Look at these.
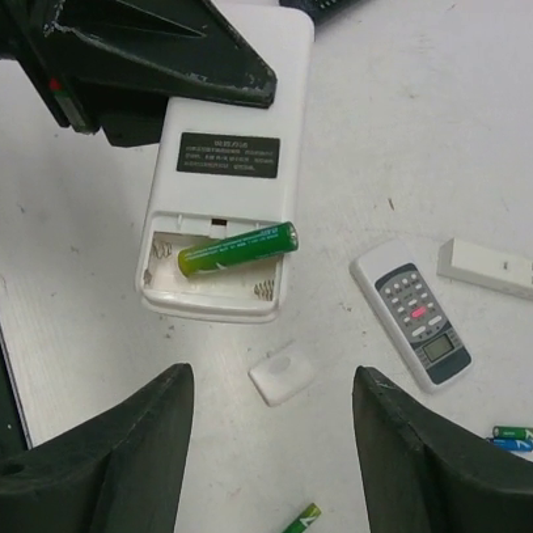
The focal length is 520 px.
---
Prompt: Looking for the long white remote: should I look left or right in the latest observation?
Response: Right.

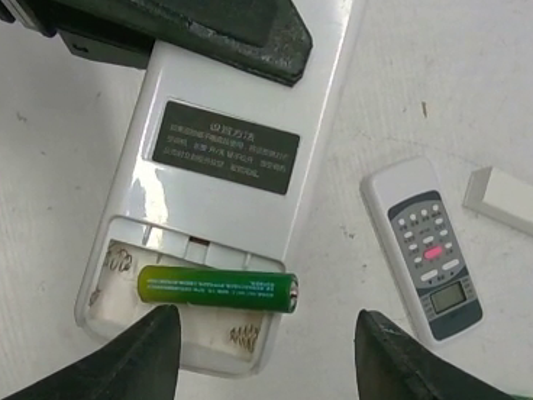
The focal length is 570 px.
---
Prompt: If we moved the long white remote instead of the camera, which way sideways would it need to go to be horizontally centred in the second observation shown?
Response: Left.

